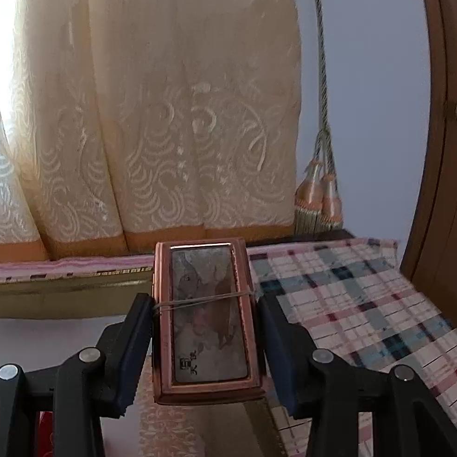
Input: Check whether the width of the copper-framed picture box seen at (208,320) is under 80 mm.
Output: yep
Input: Could you estimate how far the copper-framed picture box seen at (208,320) is from the camera? Answer in mm.
Output: 106
Input: what is distance of the pink patterned box seen at (173,441) to the camera
Answer in mm.
Output: 96
